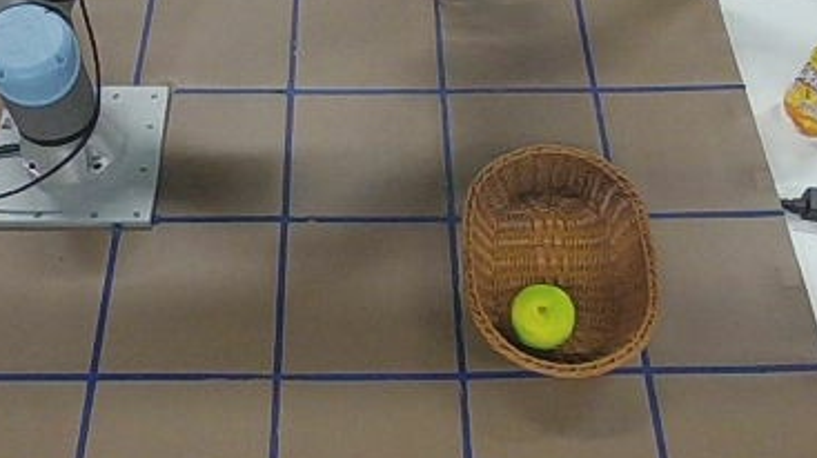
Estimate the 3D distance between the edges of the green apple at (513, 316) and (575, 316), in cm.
7.6
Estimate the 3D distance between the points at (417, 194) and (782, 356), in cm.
53.3
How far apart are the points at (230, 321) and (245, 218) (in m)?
0.162
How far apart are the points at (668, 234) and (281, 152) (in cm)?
57.5
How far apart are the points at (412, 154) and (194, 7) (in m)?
0.474
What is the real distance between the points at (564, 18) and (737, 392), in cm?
67.1
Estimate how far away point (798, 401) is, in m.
1.038
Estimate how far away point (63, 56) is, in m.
1.031
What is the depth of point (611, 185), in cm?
114.1
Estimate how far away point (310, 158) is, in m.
1.234
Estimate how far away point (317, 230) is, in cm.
117.6
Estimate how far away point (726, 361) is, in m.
1.067
